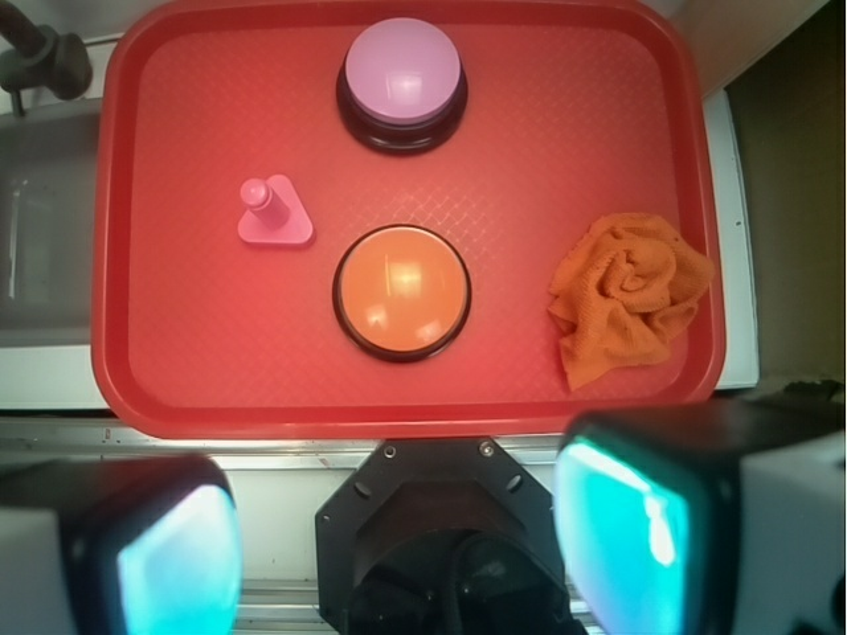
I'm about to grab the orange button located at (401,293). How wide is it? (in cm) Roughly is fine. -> 8 cm.
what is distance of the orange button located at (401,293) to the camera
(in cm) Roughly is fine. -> 24 cm.
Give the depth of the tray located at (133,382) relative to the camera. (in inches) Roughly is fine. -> 10 in.
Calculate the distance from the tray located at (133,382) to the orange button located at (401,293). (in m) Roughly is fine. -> 0.18 m.
